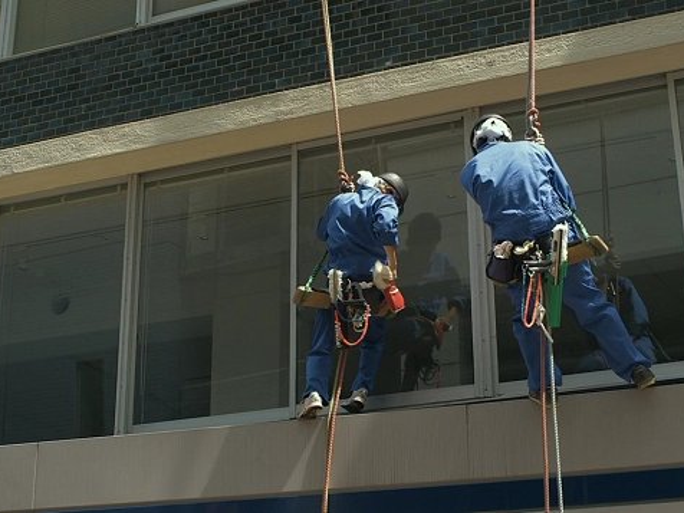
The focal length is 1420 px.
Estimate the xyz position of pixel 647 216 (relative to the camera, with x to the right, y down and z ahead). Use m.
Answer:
(2.04, -0.27, 9.58)

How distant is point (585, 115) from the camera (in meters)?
9.98

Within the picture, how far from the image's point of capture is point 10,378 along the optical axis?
11.4m

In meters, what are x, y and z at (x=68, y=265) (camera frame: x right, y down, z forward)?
(-2.22, 0.07, 11.50)

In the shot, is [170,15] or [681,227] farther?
[170,15]

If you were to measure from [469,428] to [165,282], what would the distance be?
10.3 feet

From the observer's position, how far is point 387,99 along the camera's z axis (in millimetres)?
10238

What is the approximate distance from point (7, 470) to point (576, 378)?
422 centimetres

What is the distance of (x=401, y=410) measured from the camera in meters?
9.36

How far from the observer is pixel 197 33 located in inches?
447

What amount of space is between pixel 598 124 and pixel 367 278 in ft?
6.50

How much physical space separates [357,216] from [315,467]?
1.68 m

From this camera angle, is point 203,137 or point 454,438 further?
point 203,137

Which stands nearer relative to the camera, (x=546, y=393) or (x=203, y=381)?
(x=546, y=393)

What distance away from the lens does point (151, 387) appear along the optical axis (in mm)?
10826

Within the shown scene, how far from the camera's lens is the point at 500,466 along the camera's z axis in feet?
29.0

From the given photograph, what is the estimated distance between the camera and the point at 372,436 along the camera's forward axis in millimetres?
9250

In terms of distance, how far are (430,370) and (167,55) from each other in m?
3.51

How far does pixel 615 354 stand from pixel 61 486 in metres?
4.12

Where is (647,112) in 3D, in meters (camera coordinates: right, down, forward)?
(2.09, -0.98, 9.81)

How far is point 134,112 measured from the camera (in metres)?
11.3
